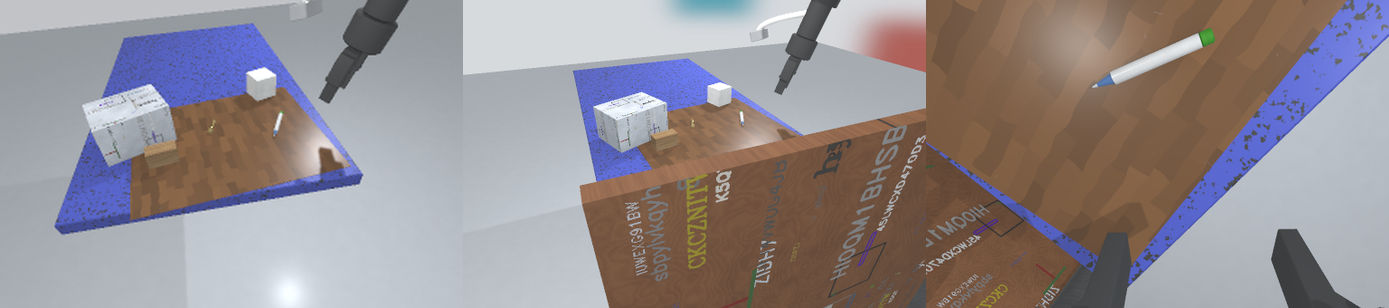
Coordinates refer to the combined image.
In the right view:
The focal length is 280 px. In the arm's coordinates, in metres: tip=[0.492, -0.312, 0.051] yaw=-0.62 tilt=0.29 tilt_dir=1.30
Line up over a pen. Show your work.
Pen: at (1159, 58)
Spot straight below the gripper: (1204, 186)
Error right in the image ≈ -0.031 m
Error up in the image ≈ 0.091 m
Image right, in the arm's axes = (cos(yaw), sin(yaw)) = (cos(-0.62), sin(-0.62)) = (0.814, -0.581)
Image up, in the arm's axes = (-sin(yaw), cos(yaw)) = (0.581, 0.814)
Move = error right * image right + error up * image up = -0.031 * (0.814, -0.581) + 0.091 * (0.581, 0.814) = (0.028, 0.092) m
Goal = tip + move = (0.492, -0.312) + (0.028, 0.092) = (0.520, -0.220) m
Distance to move = sqrt(0.028^2 + 0.092^2) = 0.096 m
Lined up already (within 0.02 m)? 0.096 >= 0.02, so no
